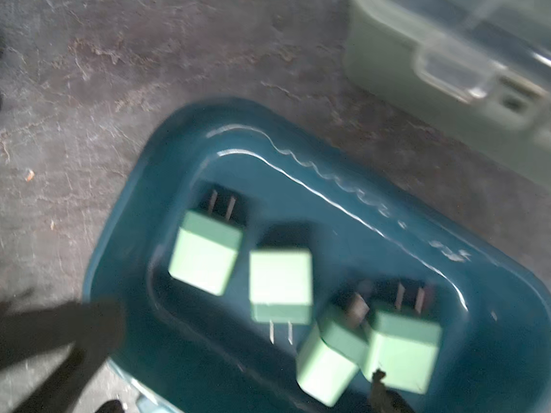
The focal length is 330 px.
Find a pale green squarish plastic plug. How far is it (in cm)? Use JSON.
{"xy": [207, 246], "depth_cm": 21.9}
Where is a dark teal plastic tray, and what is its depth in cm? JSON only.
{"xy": [197, 353], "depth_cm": 24.5}
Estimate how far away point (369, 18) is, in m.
0.128
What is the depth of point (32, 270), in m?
0.263
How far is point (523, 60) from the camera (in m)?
0.119
